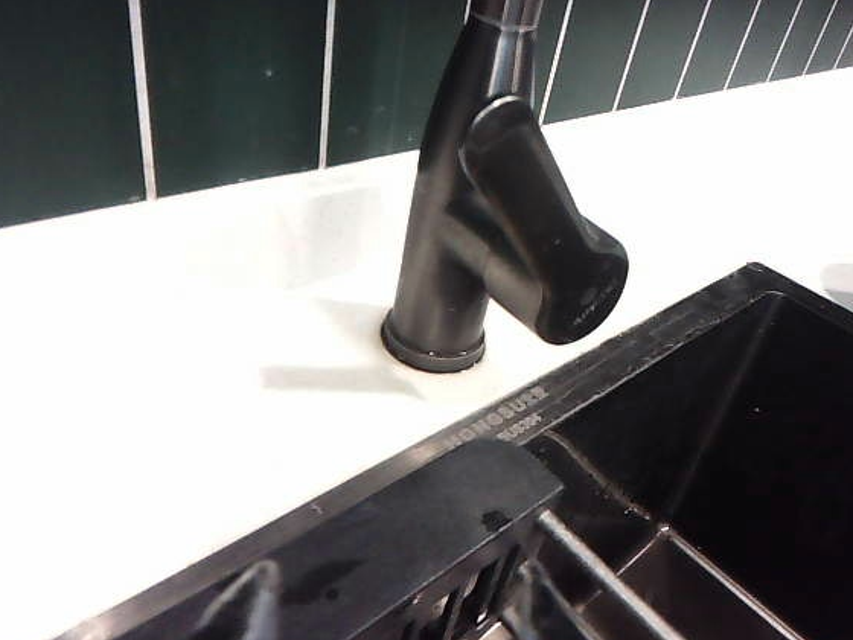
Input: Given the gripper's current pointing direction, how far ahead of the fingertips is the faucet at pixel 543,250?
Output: 12.6 cm
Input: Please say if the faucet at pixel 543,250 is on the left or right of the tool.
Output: Right
